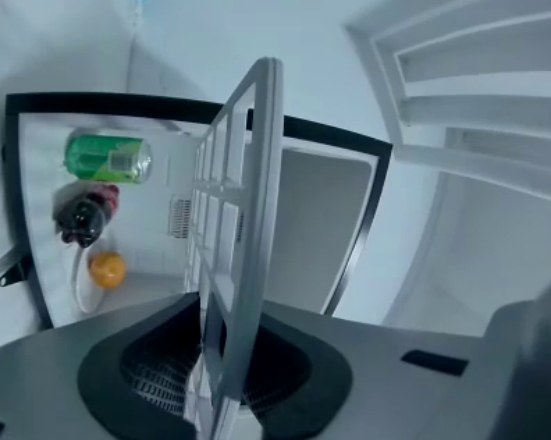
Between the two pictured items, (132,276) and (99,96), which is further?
(132,276)

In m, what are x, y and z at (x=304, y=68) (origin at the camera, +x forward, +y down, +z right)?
(0.685, -0.551, 0.137)

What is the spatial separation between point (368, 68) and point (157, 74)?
88.1 cm

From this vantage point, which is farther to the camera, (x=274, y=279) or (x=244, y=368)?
(x=274, y=279)

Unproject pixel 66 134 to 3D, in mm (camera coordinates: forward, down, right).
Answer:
(161, -103, -255)

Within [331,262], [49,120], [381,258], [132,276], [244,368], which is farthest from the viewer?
[381,258]

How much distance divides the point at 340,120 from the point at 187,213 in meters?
0.737

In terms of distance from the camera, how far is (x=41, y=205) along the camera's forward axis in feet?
0.469

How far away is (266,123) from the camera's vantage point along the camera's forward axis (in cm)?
6.1

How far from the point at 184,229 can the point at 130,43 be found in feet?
1.975

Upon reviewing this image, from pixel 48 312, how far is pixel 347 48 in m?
1.198

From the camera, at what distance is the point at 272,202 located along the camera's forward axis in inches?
2.57

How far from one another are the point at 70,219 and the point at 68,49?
0.284 meters

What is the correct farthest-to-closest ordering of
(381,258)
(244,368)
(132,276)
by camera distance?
(381,258), (132,276), (244,368)

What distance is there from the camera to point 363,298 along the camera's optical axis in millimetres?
1344

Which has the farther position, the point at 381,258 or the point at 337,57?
the point at 381,258

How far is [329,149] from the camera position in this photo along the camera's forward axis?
0.764ft

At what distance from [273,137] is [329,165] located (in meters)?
0.281

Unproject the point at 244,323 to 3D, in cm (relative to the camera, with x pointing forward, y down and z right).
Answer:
(7.1, 3.7, -0.9)

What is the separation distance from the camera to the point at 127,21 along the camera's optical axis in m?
0.325

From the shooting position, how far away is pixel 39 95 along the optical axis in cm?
9.0

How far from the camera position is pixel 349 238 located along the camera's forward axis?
0.975ft

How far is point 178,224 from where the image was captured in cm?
40.3
